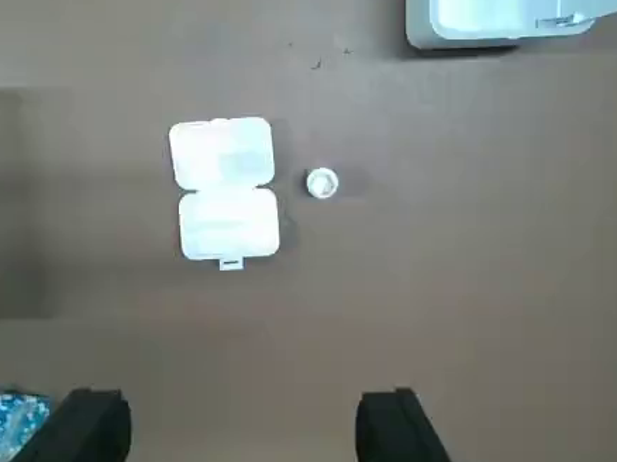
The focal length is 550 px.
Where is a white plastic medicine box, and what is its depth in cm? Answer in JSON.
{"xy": [223, 158], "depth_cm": 59.6}
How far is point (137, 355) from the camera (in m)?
0.669
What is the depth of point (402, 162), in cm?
61.7
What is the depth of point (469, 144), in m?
0.612
